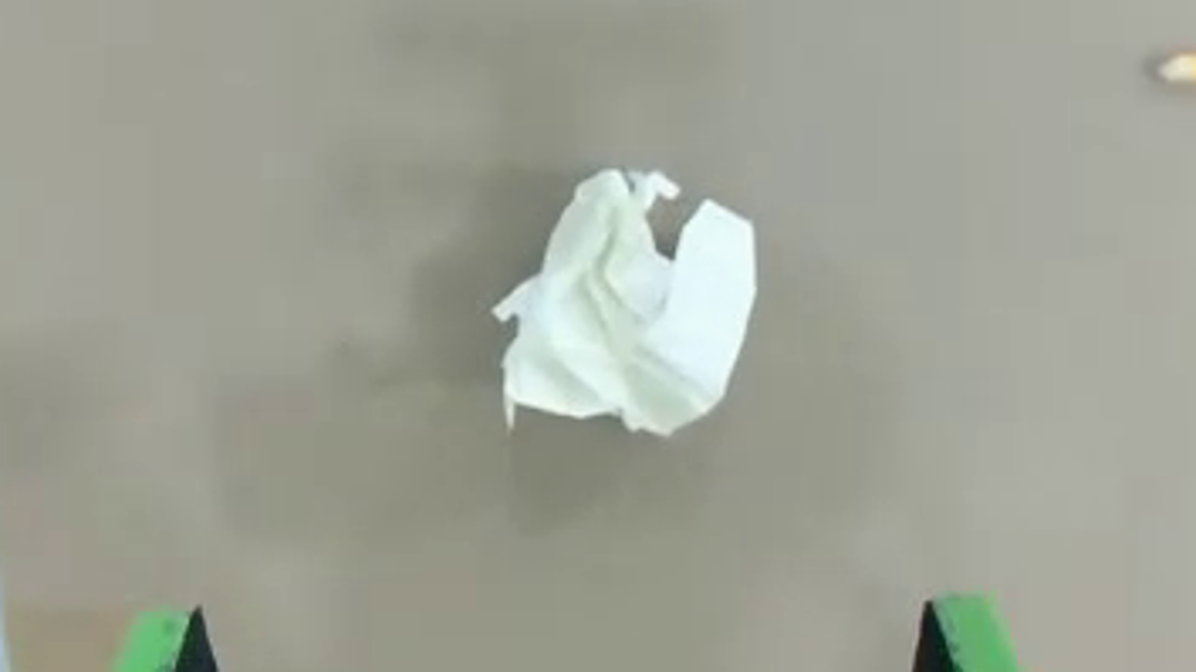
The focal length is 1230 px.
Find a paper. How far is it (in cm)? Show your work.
Location: (633, 336)
Edges: (616, 417), (633, 175)
Size in pixels = √((633 − 616)² + (417 − 175)²) = 243 px
True size ≈ 5.5 cm
Depth = focal length × true size ÷ size in pixels = 1230 × 5.5 ÷ 243 = 27.8 cm
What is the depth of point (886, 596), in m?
0.296
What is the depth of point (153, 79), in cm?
28.1
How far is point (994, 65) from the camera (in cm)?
29.2
